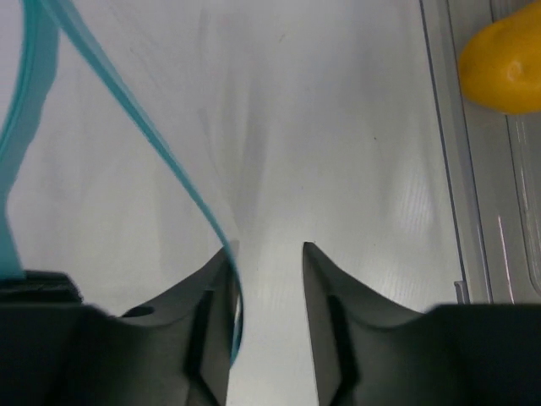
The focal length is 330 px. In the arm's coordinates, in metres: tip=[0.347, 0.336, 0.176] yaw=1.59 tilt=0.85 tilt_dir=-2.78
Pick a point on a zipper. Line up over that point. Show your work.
Zipper: pixel (161, 139)
Where the gripper would land: (336, 213)
Offset right in the image ≈ -0.186 m
Offset up in the image ≈ 0.075 m
Image right, in the arm's axes = (cos(yaw), sin(yaw)) = (cos(1.59), sin(1.59)) = (-0.019, 1.000)
Image up, in the arm's axes = (-sin(yaw), cos(yaw)) = (-1.000, -0.019)
Move = offset right * image right + offset up * image up = -0.186 * (-0.019, 1.000) + 0.075 * (-1.000, -0.019) = (-0.071, -0.187) m
New position = tip + move = (0.347, 0.336) + (-0.071, -0.187) = (0.276, 0.149) m
Distance to move = sqrt((-0.071)^2 + (-0.187)^2) = 0.200 m
Lined up already (within 0.02 m)? 0.200 >= 0.02, so no
